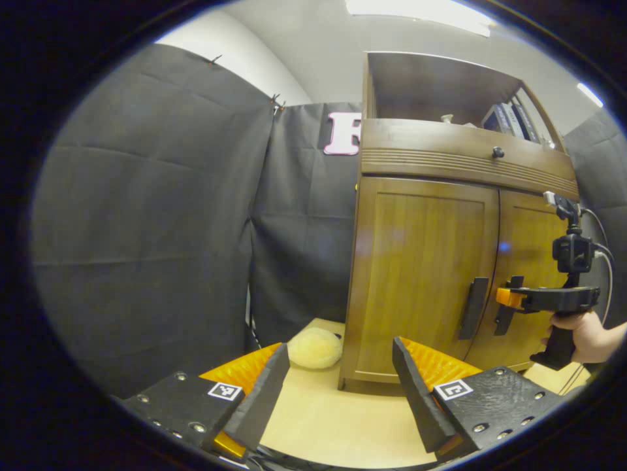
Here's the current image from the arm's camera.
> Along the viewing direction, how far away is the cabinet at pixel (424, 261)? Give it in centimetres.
38.0 centimetres
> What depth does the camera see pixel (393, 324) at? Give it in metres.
0.403 metres
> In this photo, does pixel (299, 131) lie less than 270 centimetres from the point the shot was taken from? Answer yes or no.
yes
